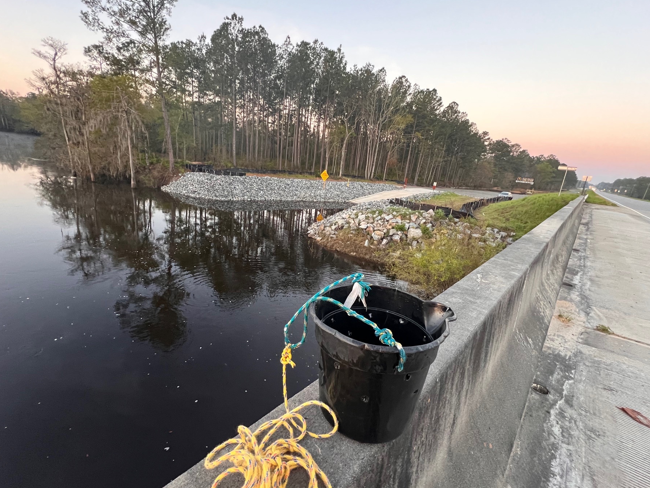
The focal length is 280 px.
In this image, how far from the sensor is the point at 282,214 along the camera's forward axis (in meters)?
16.4

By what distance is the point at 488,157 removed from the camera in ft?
174

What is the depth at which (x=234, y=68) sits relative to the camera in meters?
25.9

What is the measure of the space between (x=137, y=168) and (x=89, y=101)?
5.57 m

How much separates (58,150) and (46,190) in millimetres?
15166

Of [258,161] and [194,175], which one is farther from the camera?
[258,161]

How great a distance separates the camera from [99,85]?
2130 cm

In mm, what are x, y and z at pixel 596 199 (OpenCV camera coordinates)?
(23927, -3875, 24592)

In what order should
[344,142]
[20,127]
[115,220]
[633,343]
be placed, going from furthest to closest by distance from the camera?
[20,127] > [344,142] > [115,220] > [633,343]

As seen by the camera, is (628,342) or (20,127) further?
(20,127)

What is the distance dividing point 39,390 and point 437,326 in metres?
5.19

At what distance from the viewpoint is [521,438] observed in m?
1.88

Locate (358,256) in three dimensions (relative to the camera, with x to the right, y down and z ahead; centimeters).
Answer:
(124, 45, 1025)

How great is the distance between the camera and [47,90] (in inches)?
750

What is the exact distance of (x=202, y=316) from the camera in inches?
220

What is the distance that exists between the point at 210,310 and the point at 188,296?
2.70 ft

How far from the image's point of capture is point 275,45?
26590 mm

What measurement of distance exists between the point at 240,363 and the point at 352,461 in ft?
13.0

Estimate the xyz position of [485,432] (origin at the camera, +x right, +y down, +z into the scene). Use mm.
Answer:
(1077, 1264, 1884)

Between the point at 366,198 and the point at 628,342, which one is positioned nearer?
the point at 628,342

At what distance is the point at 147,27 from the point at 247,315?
953 inches

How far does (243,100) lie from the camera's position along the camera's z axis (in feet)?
100

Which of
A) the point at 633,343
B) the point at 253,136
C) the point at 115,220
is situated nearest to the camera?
the point at 633,343
